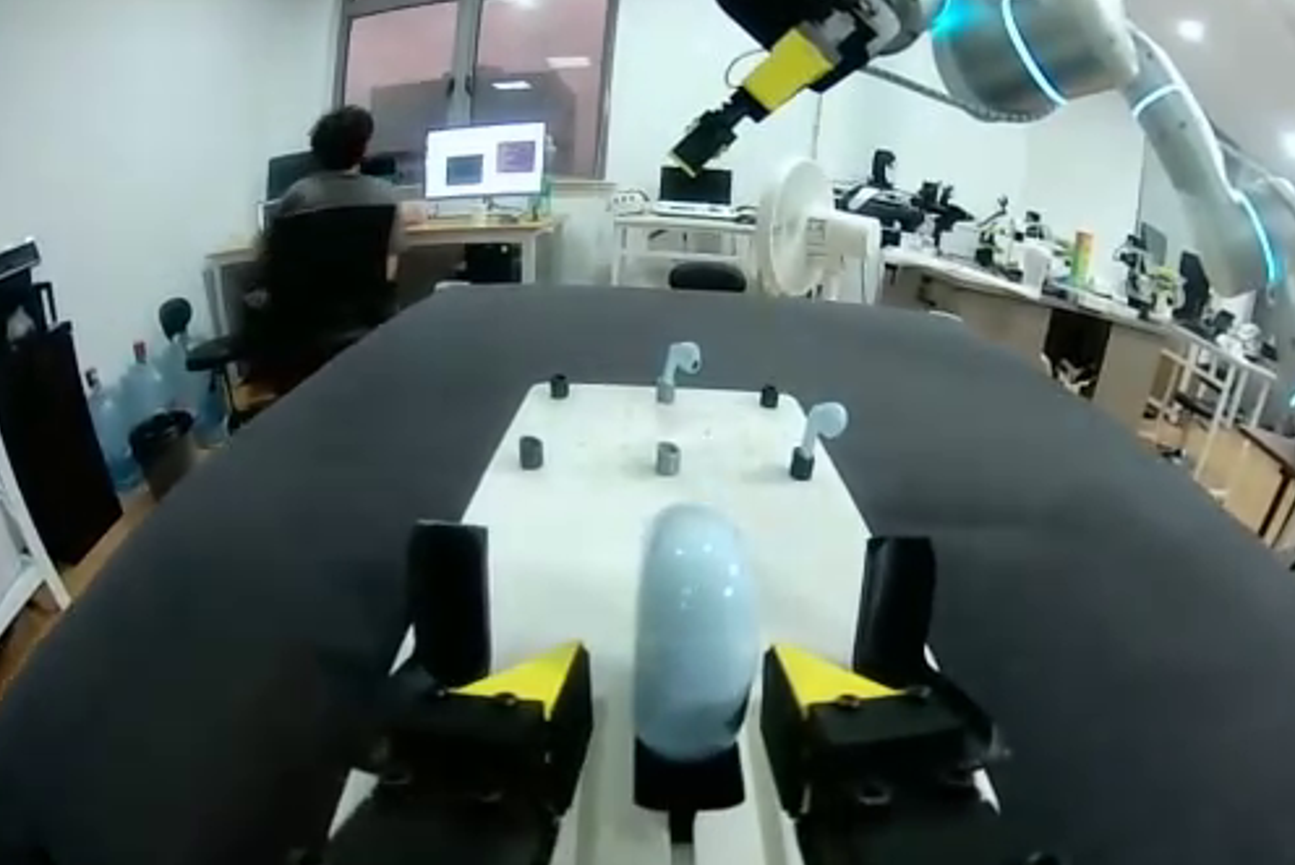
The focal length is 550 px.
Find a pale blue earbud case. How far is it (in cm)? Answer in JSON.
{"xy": [693, 597], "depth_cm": 9.2}
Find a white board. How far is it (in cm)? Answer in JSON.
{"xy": [583, 445], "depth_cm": 25.8}
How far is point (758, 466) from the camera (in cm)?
25.0
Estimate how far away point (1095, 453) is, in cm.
31.2
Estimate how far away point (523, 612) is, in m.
0.156
